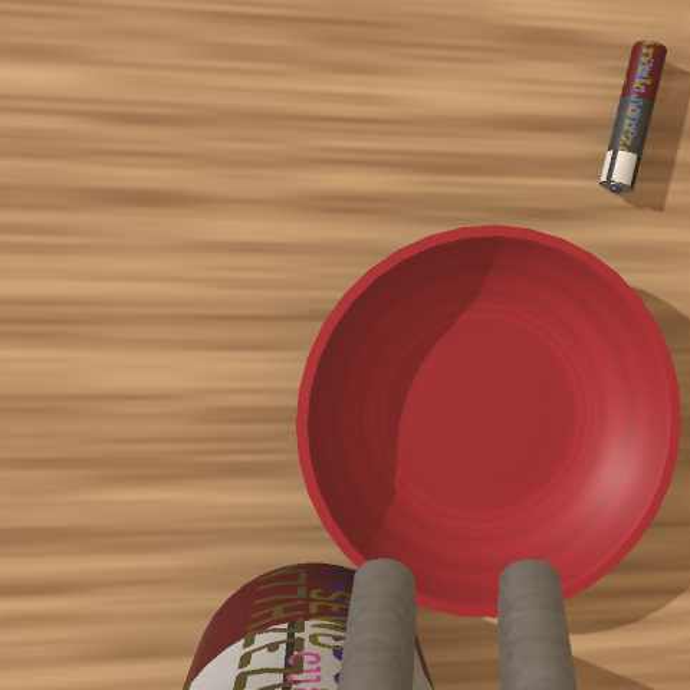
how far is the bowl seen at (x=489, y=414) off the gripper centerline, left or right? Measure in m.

Right by 0.011 m

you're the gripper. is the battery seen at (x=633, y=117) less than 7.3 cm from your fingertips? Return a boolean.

False

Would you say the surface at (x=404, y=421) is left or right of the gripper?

Left

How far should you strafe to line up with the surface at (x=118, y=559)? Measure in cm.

Left by 9.5 cm

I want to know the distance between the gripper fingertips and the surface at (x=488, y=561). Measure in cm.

13.5 cm

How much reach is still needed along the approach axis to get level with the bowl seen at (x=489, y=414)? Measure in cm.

12.7 cm

